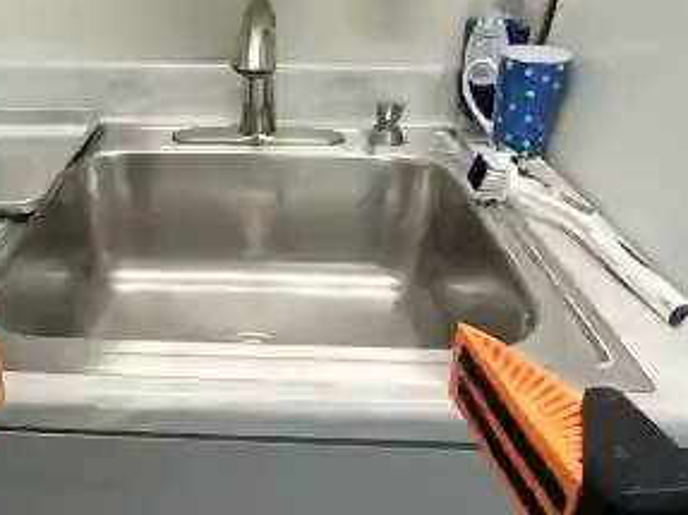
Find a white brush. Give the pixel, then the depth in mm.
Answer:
(600,252), 650 mm

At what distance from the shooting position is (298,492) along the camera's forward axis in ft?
1.639

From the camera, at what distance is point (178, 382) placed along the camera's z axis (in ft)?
1.453

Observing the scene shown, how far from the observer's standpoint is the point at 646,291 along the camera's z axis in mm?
592

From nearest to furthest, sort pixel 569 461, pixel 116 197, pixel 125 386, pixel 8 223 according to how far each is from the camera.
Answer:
1. pixel 569 461
2. pixel 125 386
3. pixel 8 223
4. pixel 116 197

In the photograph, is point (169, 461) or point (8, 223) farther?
point (8, 223)

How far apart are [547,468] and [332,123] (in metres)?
0.833

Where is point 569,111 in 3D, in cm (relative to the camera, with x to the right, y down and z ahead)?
(28.7, -19.5, 81.6)

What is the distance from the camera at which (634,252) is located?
62.9cm

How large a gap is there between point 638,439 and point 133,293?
774 millimetres

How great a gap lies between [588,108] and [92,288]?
0.700m

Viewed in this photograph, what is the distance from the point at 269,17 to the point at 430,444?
56.6cm

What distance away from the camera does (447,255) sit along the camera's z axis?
77.3 centimetres

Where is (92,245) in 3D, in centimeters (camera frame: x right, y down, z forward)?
(-37.1, -1.5, 79.0)

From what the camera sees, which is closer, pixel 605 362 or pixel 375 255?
pixel 605 362

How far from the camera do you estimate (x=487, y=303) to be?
25.83 inches

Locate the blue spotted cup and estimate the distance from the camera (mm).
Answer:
(530,99), 800 mm

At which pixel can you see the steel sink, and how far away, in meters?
[260,243], 0.874 meters

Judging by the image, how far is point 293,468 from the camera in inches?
18.95

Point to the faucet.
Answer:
[260, 70]

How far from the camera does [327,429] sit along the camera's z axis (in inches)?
18.06
